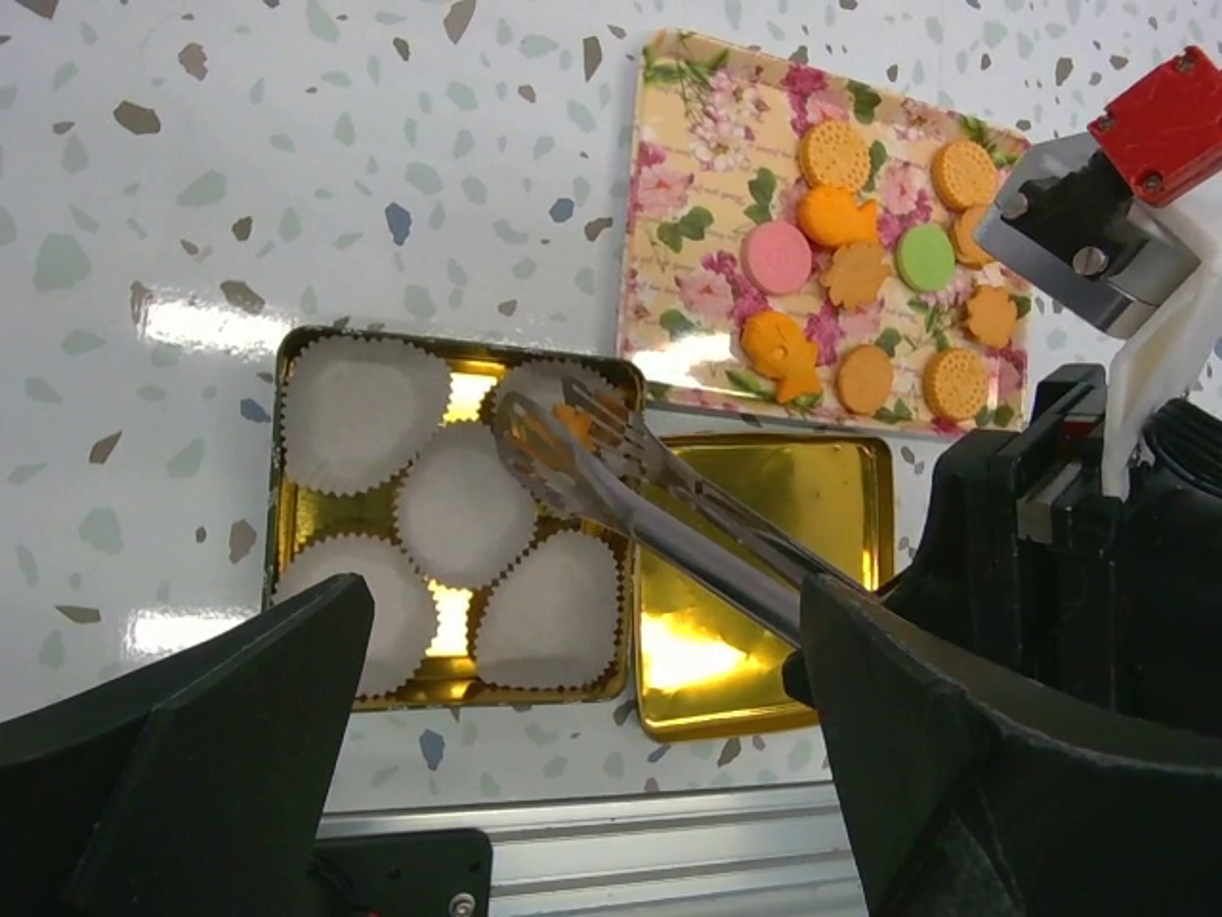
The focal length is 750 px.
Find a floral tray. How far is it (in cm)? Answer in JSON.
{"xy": [722, 109], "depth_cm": 44.2}
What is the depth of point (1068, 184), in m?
0.151
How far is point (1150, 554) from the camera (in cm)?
15.3
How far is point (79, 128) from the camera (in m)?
0.336
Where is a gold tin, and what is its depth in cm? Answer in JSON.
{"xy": [302, 516], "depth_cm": 34.6}
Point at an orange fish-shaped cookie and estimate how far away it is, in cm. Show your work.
Pixel: (774, 342)
Opposite edges: (759, 373), (807, 339)
Span in the image = √((807 − 759)² + (373 − 339)²) = 59 px
Physical span ≈ 3.5 cm
Depth = focal length × physical span / span in the image = 750 × 3.5 / 59 = 44.5 cm
